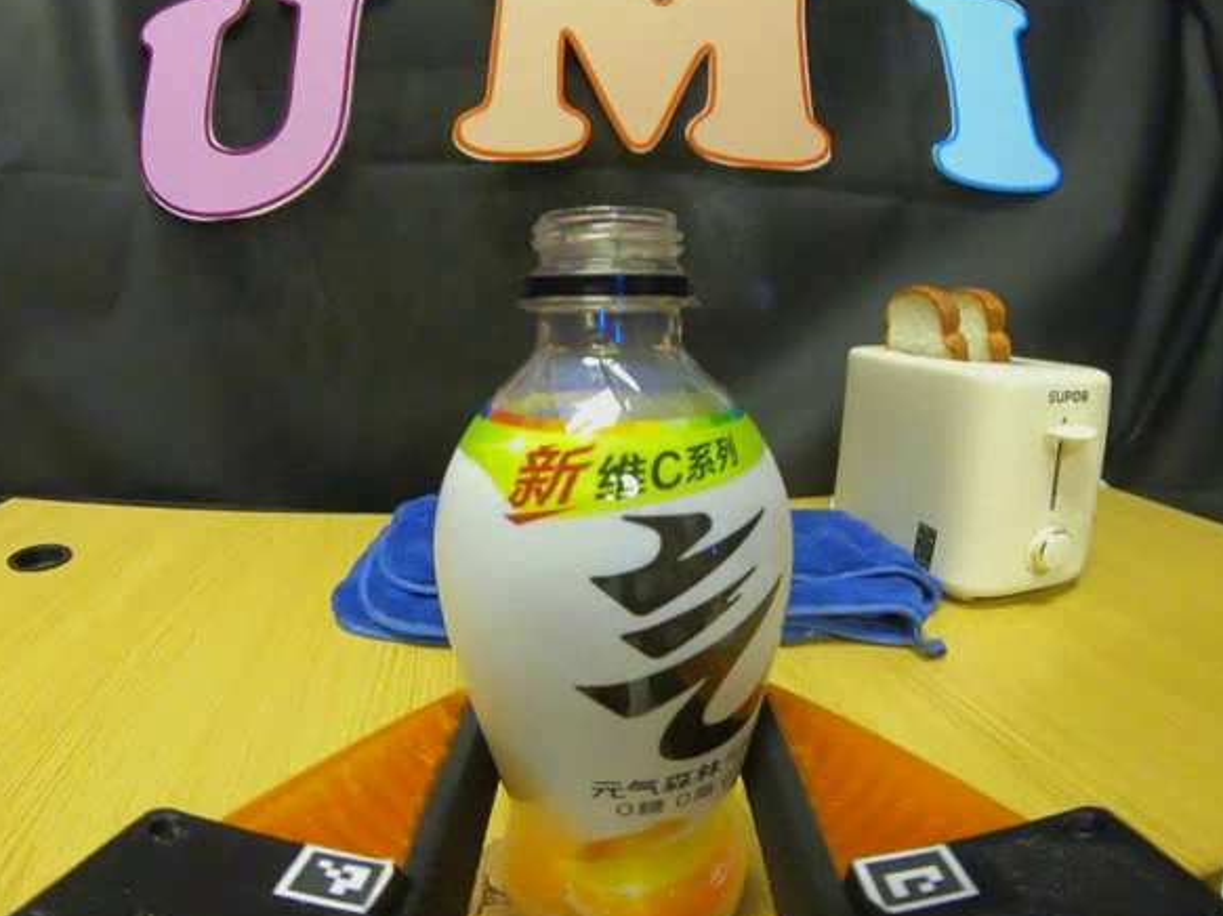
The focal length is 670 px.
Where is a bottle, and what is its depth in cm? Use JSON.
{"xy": [612, 532], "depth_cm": 8.5}
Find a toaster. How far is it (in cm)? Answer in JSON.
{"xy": [967, 473], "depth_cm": 35.6}
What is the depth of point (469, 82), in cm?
51.2
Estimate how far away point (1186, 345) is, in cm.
63.3
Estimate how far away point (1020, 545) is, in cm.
34.7
